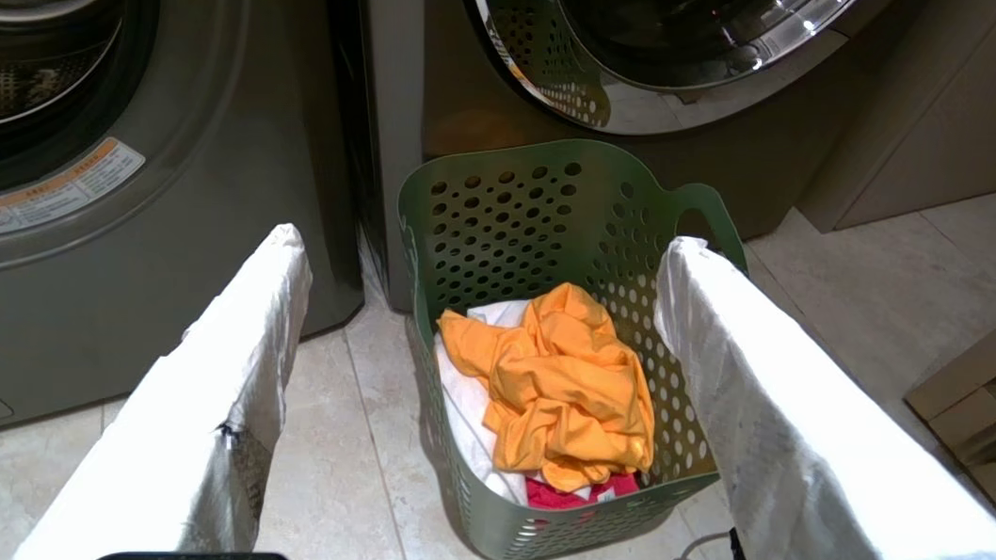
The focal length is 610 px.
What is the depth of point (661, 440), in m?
0.662
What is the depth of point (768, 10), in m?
0.645
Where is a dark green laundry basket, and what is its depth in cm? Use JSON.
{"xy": [527, 217], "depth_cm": 73.7}
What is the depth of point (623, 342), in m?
0.727
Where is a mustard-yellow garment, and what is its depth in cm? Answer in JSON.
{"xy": [569, 415], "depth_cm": 63.8}
